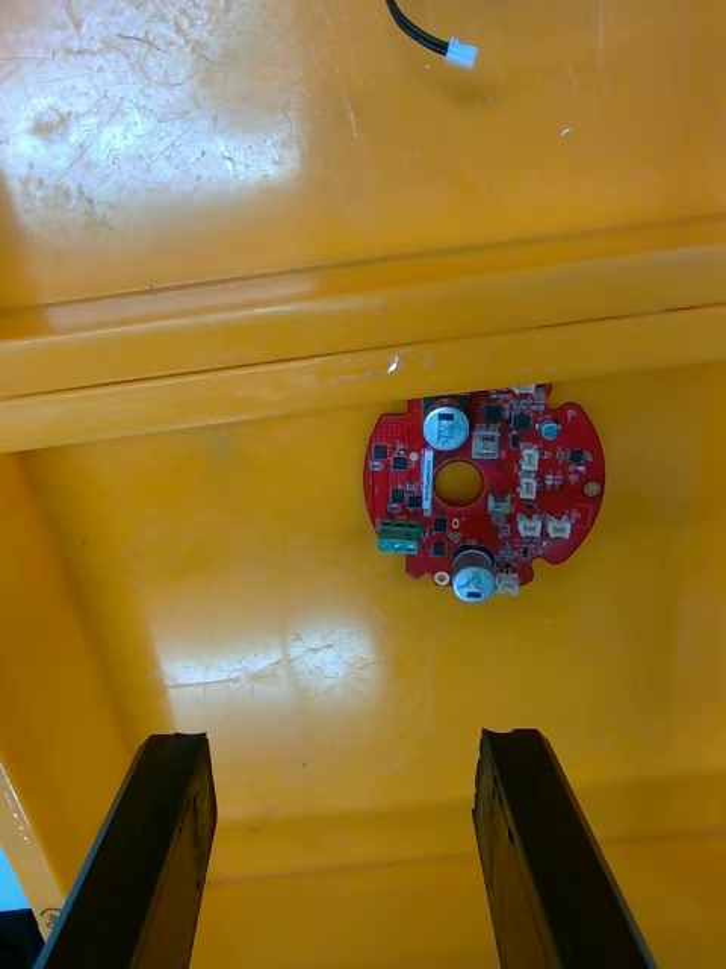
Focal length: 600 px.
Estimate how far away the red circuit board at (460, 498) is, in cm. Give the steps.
Actual size ~ 9.1 cm
Opposite edges: (368, 510), (603, 481)
Size in pixels = sqrt((603 - 368)**2 + (510 - 481)**2) = 237 px
Depth = focal length * actual size / size in pixels = 600 * 9.1 / 237 = 23.0 cm
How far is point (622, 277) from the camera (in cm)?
15.0
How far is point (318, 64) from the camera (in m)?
0.190
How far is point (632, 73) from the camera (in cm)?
19.0
